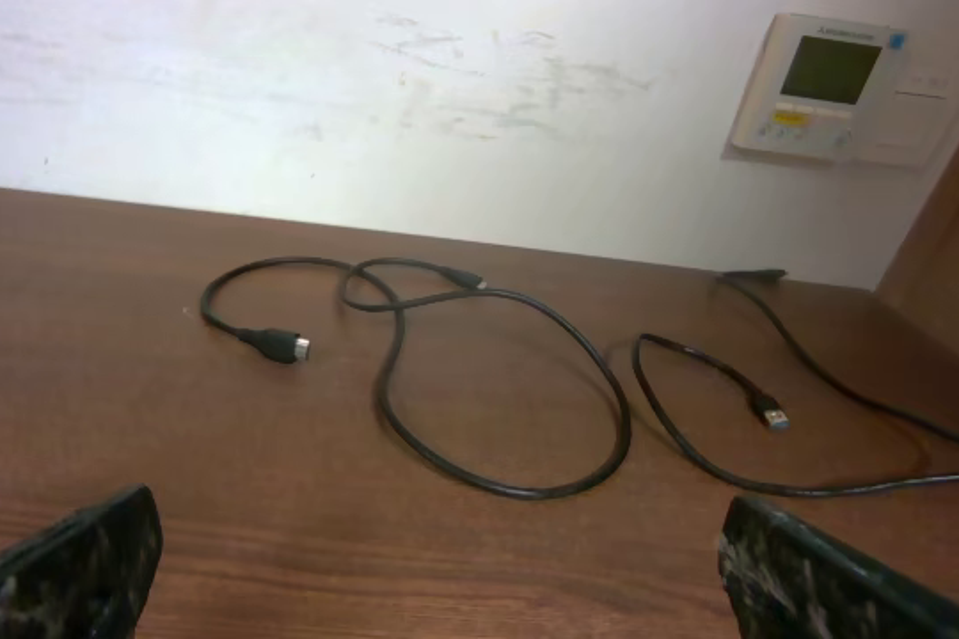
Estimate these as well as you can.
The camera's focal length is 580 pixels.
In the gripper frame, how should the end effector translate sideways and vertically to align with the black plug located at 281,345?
0.114 m left, 0.111 m down
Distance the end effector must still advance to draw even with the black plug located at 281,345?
approximately 0.280 m
